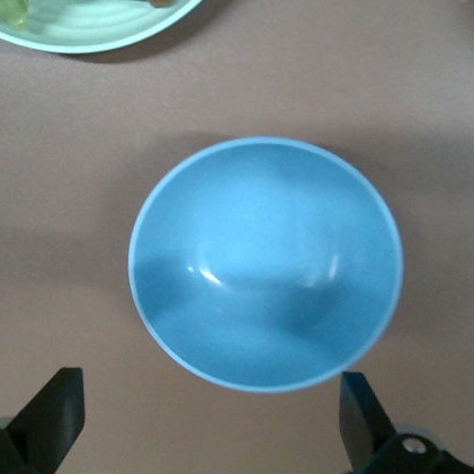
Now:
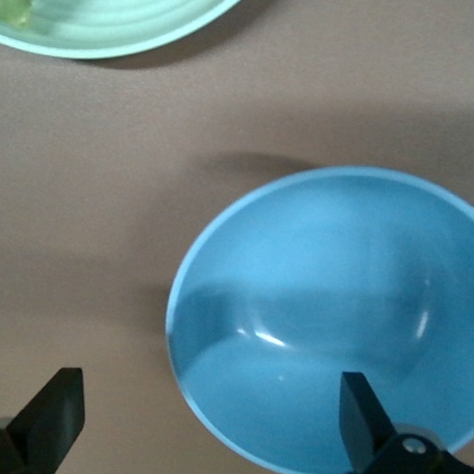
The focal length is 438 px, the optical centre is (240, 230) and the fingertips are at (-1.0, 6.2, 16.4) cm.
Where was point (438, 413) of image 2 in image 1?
[337, 342]
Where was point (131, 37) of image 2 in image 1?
[105, 37]
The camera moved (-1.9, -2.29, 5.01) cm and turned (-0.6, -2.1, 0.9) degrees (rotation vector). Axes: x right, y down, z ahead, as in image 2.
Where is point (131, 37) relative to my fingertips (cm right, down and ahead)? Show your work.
In image 1: (105, 37)
Lens distortion: small, but the point shifts too little to triangulate reliably
Depth by eye ≈ 17.2 cm
Right of the camera = (x - centre x) × depth / focal length = (131 - 240) × 17.2 / 438 = -4.3 cm
Down from the camera = (y - centre y) × depth / focal length = (37 - 230) × 17.2 / 438 = -7.6 cm
From the fingertips = (right, down, depth) - fingertips = (-4.3, -7.6, 17.2) - (-1.0, 6.2, 16.4) = (-3.3, -13.8, 0.8) cm
Is that point where the fingertips would close? no
